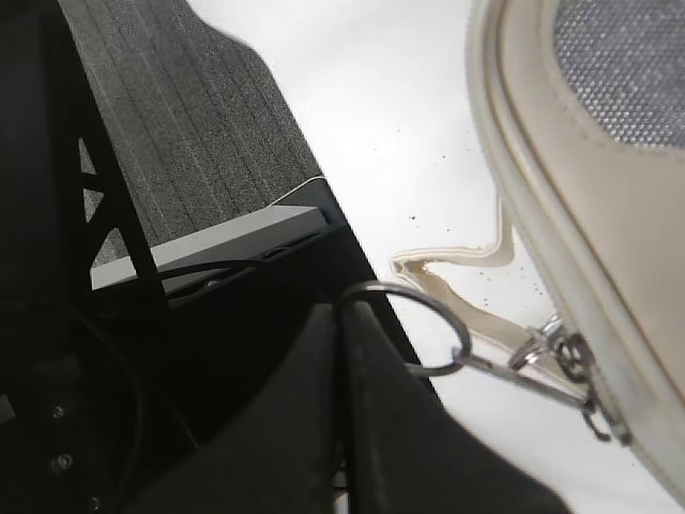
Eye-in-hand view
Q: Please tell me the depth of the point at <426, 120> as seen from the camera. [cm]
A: Roughly 25.7 cm from the viewpoint.
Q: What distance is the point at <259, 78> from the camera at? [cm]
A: Roughly 120.3 cm from the viewpoint.
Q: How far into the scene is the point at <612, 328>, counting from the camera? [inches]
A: Approximately 4.4 in.
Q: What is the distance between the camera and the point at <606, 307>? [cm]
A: Looks like 11.2 cm.
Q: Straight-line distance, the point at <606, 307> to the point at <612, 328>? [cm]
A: My estimate is 0.4 cm.
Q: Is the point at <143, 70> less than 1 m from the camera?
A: Nope.
